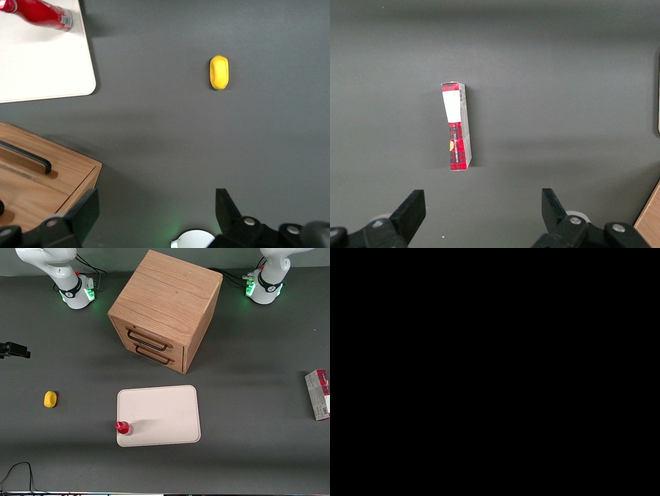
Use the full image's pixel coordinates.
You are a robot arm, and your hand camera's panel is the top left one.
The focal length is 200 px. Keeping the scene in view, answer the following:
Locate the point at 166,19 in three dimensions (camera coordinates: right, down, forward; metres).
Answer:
(-0.001, -0.255, 0.481)

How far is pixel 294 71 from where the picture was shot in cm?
50.2

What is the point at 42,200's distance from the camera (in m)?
0.428

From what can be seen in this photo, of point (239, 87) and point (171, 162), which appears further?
point (171, 162)

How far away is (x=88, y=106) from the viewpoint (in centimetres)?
56.8

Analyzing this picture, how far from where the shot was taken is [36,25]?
1.327 ft

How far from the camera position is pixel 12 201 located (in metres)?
0.406

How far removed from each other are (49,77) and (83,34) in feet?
0.506

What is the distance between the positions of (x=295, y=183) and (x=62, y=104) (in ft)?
2.433

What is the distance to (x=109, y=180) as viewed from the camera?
646 mm

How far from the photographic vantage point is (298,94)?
52.0 centimetres

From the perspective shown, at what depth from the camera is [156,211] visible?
67.7 cm

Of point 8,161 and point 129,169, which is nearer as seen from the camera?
point 8,161

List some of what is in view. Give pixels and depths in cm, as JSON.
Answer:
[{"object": "cream-white tray", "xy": [41, 62], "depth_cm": 53.5}, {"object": "coke bottle", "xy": [38, 12], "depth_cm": 38.7}]

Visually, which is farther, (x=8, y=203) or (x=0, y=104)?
(x=0, y=104)

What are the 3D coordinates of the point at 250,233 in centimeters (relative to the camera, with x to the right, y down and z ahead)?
(3.6, 4.8, 8.6)

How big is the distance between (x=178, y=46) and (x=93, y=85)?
251mm

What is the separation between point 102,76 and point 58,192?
1.021 feet
